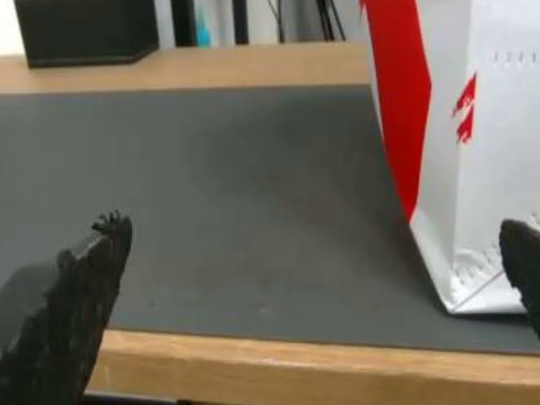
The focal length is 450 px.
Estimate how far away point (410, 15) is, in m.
0.223
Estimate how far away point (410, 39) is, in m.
0.227
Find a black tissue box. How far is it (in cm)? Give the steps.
Location: (93, 25)
Edges: (20, 29), (155, 19)
Span in the image = √((155 − 20)² + (29 − 19)²) = 135 px
True span ≈ 22.9 cm
Distance = focal length × true span ÷ span in the image = 450 × 22.9 ÷ 135 = 76.3 cm
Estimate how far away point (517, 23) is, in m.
0.198
